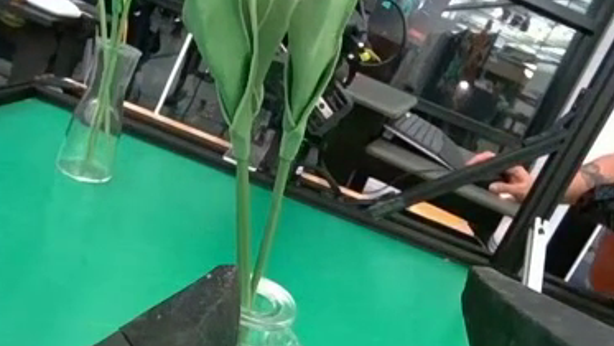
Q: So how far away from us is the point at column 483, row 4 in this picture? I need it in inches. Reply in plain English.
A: The depth of the point at column 483, row 4 is 139.1 inches.
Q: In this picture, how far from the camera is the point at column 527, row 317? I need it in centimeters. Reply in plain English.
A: Along the camera's viewing axis, the point at column 527, row 317 is 8.0 centimeters out.
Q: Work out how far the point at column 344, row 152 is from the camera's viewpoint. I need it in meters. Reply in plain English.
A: The estimated depth of the point at column 344, row 152 from the camera is 1.075 meters.
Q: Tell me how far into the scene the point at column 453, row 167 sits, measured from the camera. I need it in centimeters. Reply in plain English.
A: The depth of the point at column 453, row 167 is 111.3 centimeters.
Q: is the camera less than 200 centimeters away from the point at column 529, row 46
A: no
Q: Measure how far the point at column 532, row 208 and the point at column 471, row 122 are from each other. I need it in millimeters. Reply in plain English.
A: The Euclidean distance from the point at column 532, row 208 to the point at column 471, row 122 measures 3037 millimeters.
